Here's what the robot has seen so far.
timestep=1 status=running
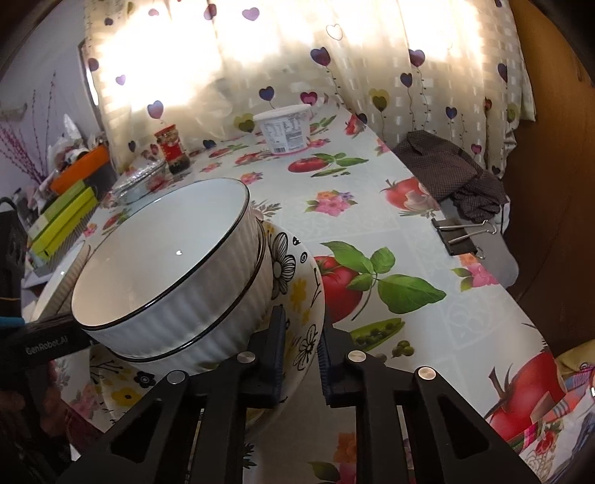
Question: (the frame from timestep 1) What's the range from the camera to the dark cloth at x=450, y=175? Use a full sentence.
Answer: The estimated depth of the dark cloth at x=450, y=175 from the camera is 472 millimetres.

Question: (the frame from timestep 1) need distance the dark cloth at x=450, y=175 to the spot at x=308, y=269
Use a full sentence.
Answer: In the real scene, the dark cloth at x=450, y=175 and the spot at x=308, y=269 are separated by 562 millimetres, point to point.

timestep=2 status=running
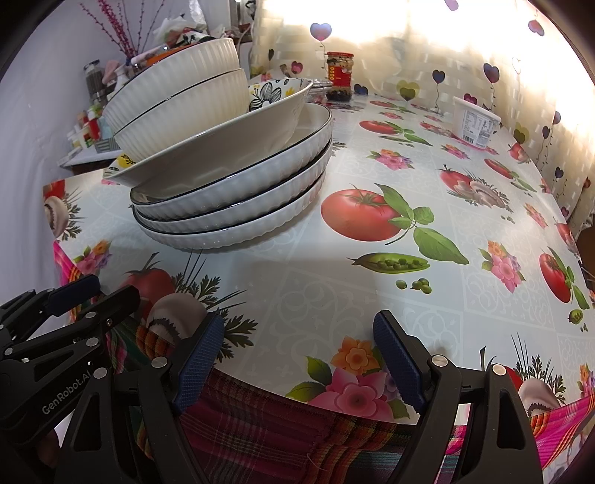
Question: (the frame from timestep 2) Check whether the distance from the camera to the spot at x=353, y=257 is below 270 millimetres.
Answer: Yes

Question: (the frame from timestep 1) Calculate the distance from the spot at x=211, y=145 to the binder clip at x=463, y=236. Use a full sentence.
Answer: Between the spot at x=211, y=145 and the binder clip at x=463, y=236, the distance is 748 millimetres.

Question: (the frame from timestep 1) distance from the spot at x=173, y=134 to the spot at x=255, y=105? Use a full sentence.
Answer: distance from the spot at x=173, y=134 to the spot at x=255, y=105 is roughly 256 millimetres

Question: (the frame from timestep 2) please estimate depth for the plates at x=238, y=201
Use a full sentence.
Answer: The distance between the lens and the plates at x=238, y=201 is 118 millimetres.

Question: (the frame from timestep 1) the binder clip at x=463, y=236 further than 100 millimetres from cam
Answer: Yes

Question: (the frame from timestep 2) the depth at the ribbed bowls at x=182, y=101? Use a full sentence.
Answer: From the lens, the ribbed bowls at x=182, y=101 are about 102 millimetres away.

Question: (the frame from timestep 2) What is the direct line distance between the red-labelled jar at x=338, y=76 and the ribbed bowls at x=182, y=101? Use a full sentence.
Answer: The distance separating the red-labelled jar at x=338, y=76 and the ribbed bowls at x=182, y=101 is roughly 487 millimetres.

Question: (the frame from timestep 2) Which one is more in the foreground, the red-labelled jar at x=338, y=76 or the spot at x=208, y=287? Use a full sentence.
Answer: Between the red-labelled jar at x=338, y=76 and the spot at x=208, y=287, the one more in the foreground is the spot at x=208, y=287.

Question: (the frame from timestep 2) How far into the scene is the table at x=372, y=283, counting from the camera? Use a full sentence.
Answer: The table at x=372, y=283 has a depth from the camera of 138 millimetres.

